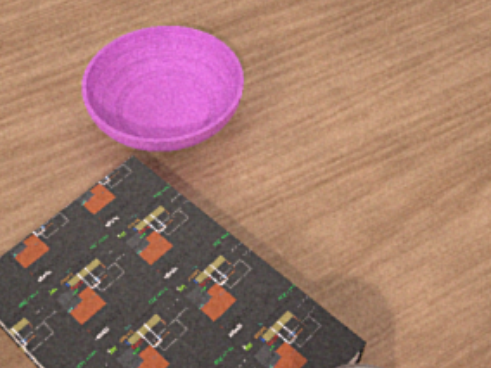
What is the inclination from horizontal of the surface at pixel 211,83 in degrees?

33 deg

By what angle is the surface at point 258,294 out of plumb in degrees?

90 deg

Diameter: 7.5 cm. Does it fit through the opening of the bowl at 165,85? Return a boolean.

True

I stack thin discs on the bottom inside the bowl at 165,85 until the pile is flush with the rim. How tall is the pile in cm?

3.8 cm

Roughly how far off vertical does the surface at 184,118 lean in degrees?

90 deg

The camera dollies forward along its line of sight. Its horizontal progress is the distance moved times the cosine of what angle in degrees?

54 deg

